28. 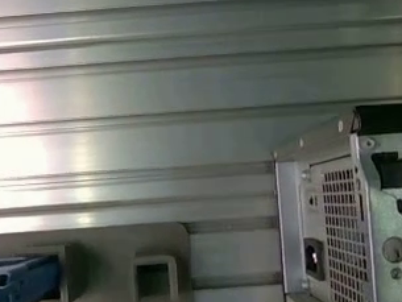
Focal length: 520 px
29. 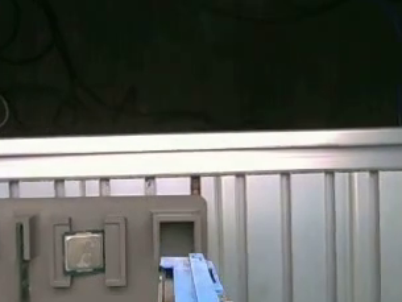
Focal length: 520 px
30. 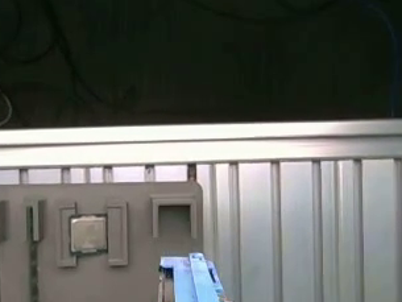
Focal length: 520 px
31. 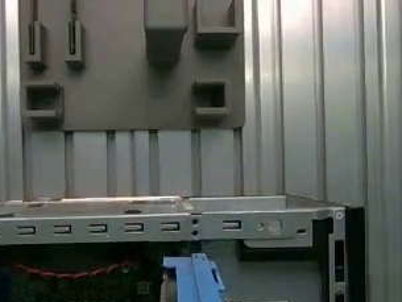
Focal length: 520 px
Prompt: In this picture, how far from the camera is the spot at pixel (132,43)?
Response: 48.6 centimeters or so.

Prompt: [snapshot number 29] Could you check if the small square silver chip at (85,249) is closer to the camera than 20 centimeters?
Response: no

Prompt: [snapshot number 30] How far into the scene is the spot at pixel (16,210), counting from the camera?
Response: The depth is 47.0 centimeters.

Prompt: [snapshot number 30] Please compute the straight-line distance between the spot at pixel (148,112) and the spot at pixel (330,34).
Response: Roughly 50.9 centimeters.

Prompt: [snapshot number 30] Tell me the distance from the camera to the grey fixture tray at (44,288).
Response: Roughly 47.3 centimeters.

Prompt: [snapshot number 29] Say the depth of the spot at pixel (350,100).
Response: The camera is 133.7 centimeters from the spot at pixel (350,100).

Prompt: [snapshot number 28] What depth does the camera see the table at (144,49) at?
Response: Somewhere near 38.2 centimeters.

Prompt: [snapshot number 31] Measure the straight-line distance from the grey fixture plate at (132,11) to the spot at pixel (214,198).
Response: ~19.0 centimeters

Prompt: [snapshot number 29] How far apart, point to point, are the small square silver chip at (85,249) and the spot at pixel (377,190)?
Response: Around 26.4 centimeters, point to point.

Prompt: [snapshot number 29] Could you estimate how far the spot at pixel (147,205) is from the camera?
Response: It's 44.8 centimeters away.

